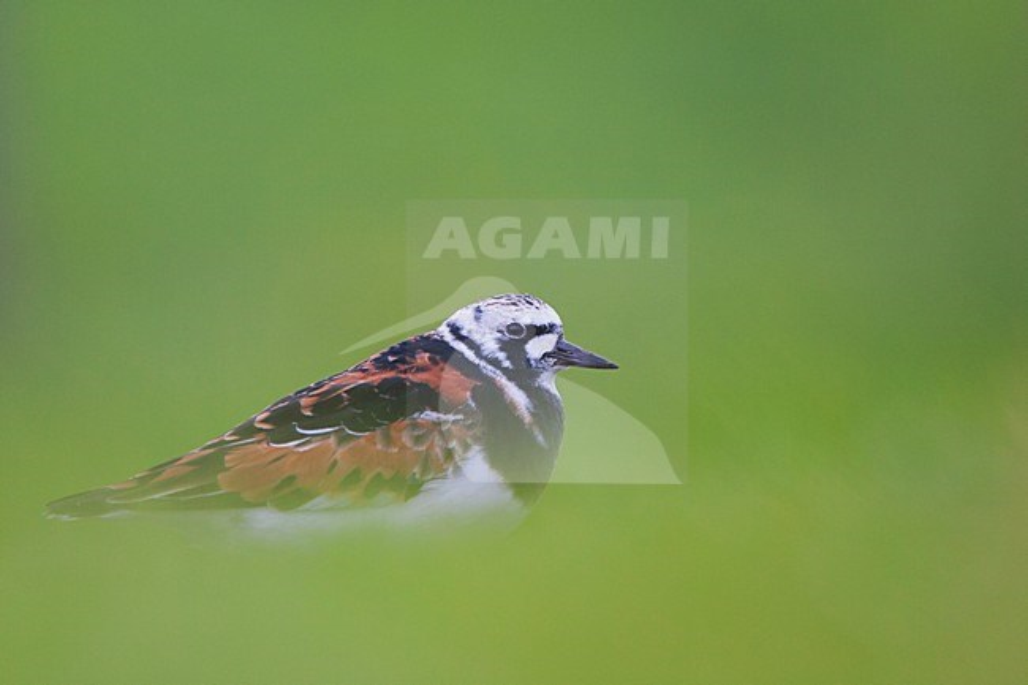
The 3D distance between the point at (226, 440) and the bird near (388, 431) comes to 2.3 inches.
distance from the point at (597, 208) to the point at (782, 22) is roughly 4.0 inches
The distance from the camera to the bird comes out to 20.5 inches.
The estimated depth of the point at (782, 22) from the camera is 22.0 inches.
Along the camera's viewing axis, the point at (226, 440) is 20.7 inches out.
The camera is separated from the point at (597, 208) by 21.6 inches.
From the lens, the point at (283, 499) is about 20.4 inches away.
